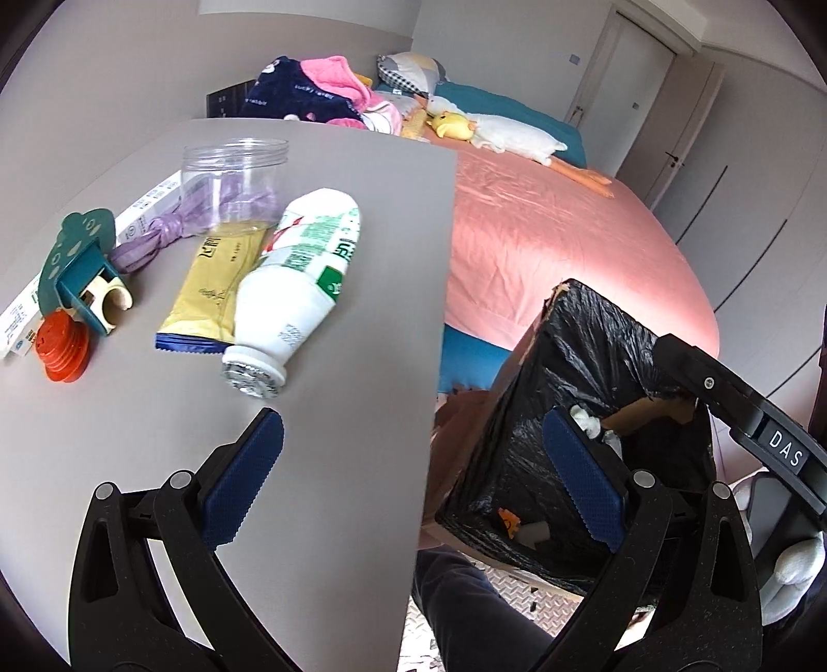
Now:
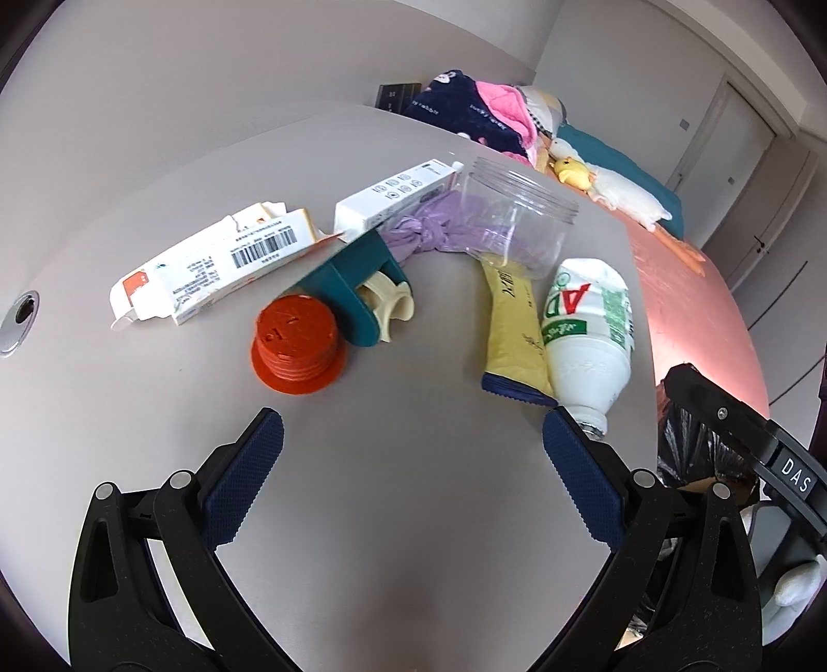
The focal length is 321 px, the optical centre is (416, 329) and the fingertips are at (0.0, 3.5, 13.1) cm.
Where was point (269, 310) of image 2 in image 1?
[41, 327]
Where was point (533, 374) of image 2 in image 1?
[203, 324]
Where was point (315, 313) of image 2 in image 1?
[59, 321]
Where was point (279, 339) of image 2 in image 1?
[43, 344]
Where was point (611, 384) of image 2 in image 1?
[278, 314]
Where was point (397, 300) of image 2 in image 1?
[105, 294]
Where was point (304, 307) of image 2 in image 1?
[56, 318]
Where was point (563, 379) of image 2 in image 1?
[235, 321]
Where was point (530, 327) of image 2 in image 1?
[218, 281]
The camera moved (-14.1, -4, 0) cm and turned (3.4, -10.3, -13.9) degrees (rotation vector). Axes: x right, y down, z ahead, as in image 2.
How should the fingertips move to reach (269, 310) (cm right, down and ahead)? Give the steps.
Match in image 1: (41, 327)
Lens distortion: too large to triangulate
Estimated depth ≈ 12.8 cm
Right of the camera ≈ -6.4 cm
Down from the camera ≈ -0.8 cm
From the fingertips = (right, down, depth) - fingertips = (-6.4, -0.8, 12.8) - (0.0, 3.5, 13.1) = (-6.4, -4.3, -0.3) cm
Would the fingertips close on that exact spot? no
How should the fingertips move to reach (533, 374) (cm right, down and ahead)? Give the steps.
Match in image 1: (203, 324)
Lens distortion: too large to triangulate
Estimated depth ≈ 15.6 cm
Right of the camera ≈ 6.0 cm
Down from the camera ≈ 2.3 cm
From the fingertips = (right, down, depth) - fingertips = (6.0, 2.3, 15.6) - (0.0, 3.5, 13.1) = (6.0, -1.2, 2.5) cm
Would the fingertips close on that exact spot? no
